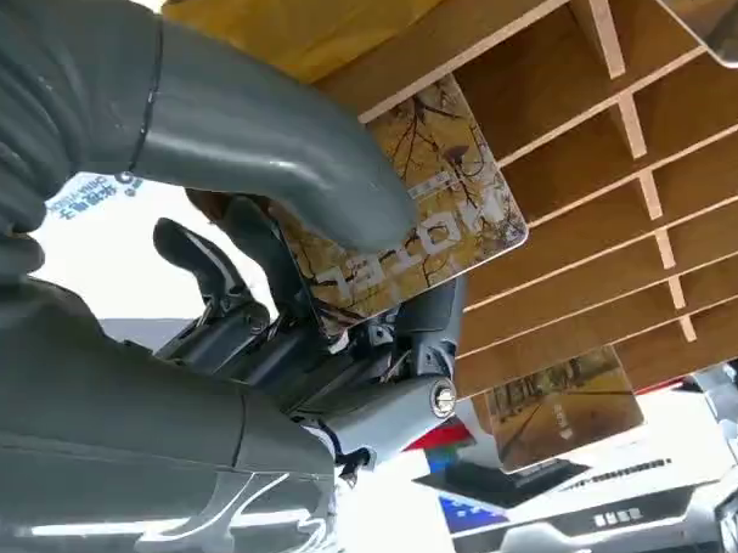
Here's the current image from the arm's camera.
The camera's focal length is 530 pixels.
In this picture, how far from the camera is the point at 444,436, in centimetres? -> 144.0 centimetres
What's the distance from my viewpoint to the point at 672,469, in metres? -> 6.588 metres
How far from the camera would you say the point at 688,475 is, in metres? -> 6.473 metres
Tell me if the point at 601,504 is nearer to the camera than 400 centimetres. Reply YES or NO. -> NO
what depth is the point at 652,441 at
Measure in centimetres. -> 679.3 centimetres
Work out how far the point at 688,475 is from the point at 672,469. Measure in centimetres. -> 19.2 centimetres
